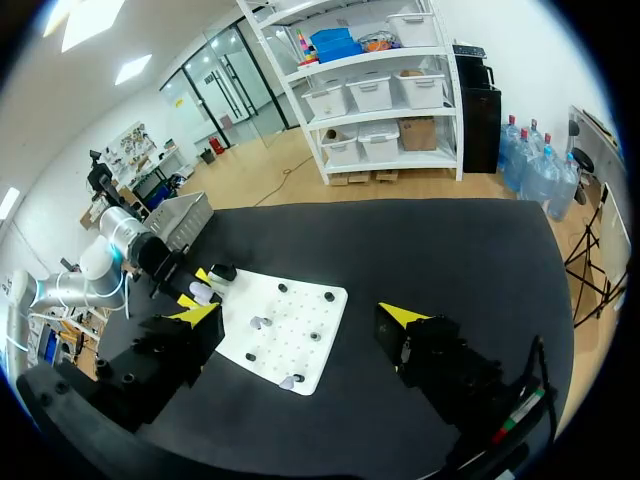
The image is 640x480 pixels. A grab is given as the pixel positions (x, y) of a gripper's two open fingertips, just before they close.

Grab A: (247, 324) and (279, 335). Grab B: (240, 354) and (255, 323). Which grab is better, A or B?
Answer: A

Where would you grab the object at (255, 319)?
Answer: [[248, 323], [281, 327]]

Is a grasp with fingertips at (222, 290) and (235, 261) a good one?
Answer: Yes

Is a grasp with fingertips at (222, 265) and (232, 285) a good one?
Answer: Yes

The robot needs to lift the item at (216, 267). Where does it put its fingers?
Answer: [[222, 288], [234, 263]]

